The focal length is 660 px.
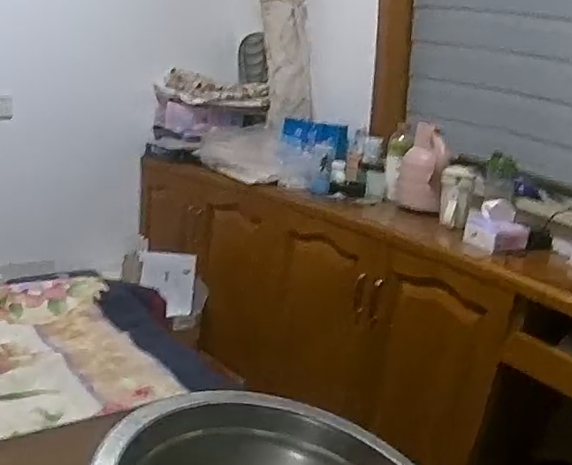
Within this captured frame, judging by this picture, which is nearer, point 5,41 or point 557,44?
point 557,44

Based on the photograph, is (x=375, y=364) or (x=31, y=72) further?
(x=31, y=72)

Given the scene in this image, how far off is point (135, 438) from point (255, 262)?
5.908ft

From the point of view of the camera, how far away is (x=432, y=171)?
175.6 centimetres

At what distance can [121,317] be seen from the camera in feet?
4.611

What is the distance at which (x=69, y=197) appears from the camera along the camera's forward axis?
2303 millimetres

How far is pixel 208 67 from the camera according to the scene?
2.567 meters

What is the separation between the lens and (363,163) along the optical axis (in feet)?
6.687

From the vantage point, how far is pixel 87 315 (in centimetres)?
139.0

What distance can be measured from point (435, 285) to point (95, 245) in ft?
4.634

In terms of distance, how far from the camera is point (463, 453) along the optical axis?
1404mm

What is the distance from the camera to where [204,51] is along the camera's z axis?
2.540 m

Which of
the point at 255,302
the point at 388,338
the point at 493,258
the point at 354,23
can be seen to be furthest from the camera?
the point at 354,23

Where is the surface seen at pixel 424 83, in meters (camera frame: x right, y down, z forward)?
(0.452, -0.490, 2.052)

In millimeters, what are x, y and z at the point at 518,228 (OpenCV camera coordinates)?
(560, -35, 1521)

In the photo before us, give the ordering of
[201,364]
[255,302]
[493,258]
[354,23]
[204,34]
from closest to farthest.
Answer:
[201,364] < [493,258] < [255,302] < [354,23] < [204,34]

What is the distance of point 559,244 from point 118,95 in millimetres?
1575

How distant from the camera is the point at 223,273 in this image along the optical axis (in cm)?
211.2

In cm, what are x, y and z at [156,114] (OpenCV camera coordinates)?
(-46.5, -45.5, 243.2)

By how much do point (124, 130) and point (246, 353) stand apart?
967mm

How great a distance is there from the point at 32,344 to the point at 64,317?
5.90 inches

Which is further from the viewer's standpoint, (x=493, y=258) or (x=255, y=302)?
(x=255, y=302)

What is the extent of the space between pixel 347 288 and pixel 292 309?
23.5 cm
